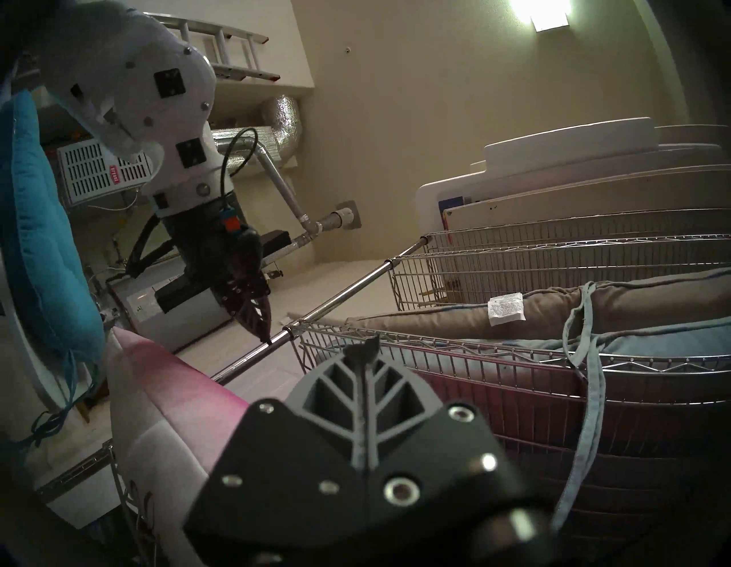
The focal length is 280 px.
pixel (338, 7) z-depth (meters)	2.01
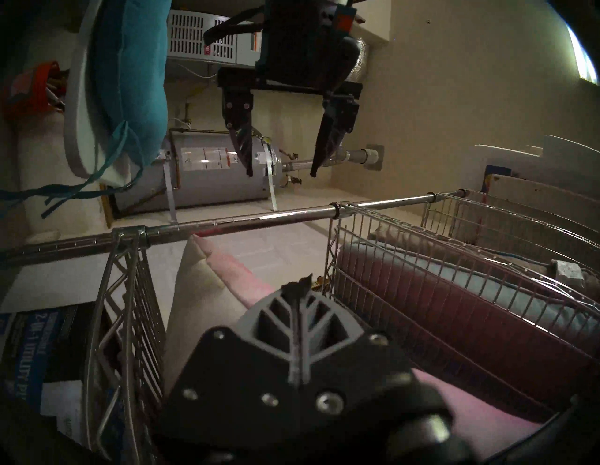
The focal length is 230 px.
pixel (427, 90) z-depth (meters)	1.93
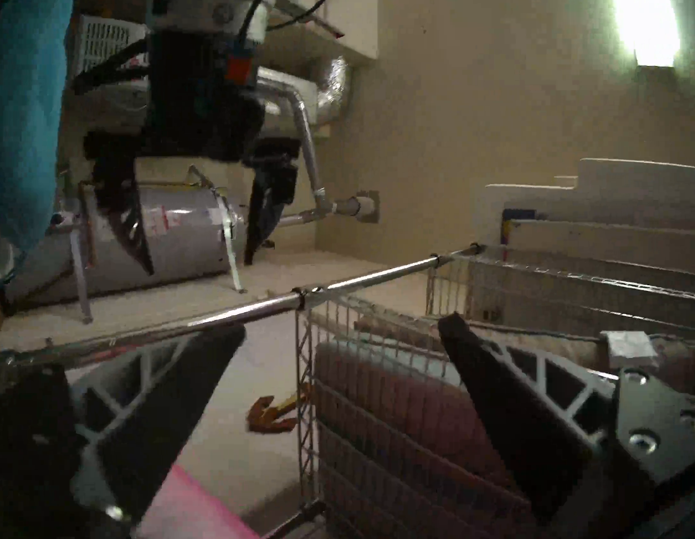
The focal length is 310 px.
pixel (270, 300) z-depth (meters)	0.40
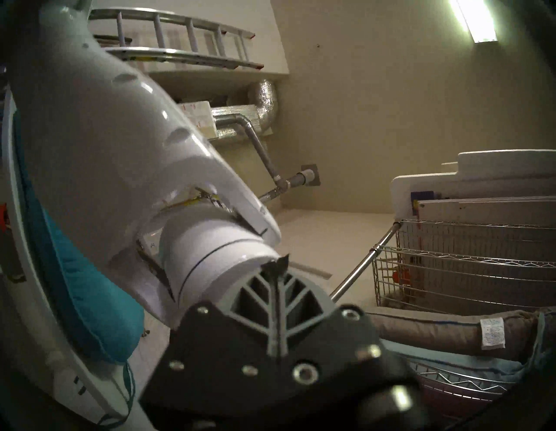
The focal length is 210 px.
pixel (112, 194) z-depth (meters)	0.11
